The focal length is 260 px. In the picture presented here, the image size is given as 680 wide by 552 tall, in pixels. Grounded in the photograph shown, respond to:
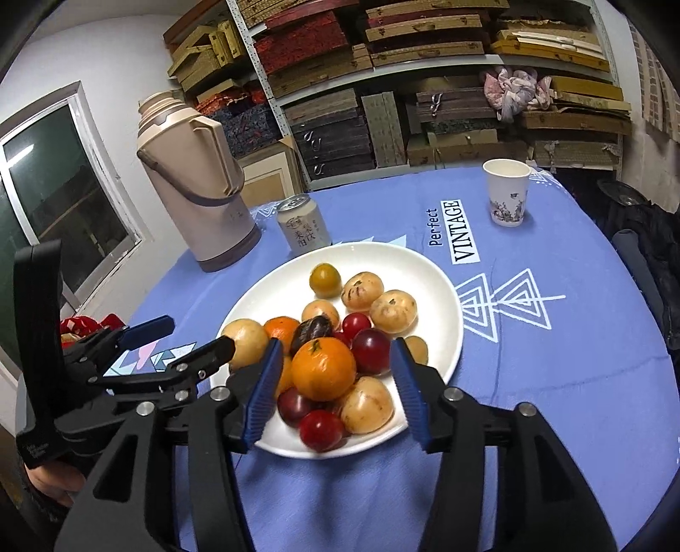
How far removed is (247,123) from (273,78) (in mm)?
350

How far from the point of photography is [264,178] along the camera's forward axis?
1.325 metres

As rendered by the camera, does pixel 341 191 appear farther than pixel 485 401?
Yes

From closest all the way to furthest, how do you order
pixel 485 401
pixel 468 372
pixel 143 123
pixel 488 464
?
pixel 488 464, pixel 485 401, pixel 468 372, pixel 143 123

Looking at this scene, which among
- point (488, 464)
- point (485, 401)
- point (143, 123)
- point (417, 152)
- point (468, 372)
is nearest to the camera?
point (488, 464)

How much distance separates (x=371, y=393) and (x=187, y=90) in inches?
74.80

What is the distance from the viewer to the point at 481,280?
0.860ft

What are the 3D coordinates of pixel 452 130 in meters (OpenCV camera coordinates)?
(0.546, -0.697, 0.992)

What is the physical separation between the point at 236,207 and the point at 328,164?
99.6 cm

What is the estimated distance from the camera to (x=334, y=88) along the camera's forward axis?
3.403ft

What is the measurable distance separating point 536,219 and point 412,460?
14.33 inches

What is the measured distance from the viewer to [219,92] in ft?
3.994

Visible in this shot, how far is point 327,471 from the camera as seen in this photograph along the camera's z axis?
16.6cm

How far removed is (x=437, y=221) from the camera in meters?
0.373

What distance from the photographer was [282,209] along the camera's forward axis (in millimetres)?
368

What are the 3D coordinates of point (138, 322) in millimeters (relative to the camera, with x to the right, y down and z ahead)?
(-420, 92, 434)

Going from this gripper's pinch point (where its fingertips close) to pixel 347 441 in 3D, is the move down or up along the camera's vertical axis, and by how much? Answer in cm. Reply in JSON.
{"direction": "down", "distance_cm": 8.0}

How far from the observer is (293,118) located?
1183mm

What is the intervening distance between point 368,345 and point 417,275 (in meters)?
0.109

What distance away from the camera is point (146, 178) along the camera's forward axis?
3.665 feet

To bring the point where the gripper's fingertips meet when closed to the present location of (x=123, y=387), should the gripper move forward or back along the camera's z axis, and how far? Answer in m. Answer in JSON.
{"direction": "back", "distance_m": 0.037}

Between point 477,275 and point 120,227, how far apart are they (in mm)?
1635

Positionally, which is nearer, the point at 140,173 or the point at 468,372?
the point at 468,372

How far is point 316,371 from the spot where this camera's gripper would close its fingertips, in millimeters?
41

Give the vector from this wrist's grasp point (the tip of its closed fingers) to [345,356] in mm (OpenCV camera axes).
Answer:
(5, 14, 38)

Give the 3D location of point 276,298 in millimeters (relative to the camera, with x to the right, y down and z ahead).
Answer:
(-76, 24, 330)

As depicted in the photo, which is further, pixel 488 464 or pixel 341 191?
pixel 341 191
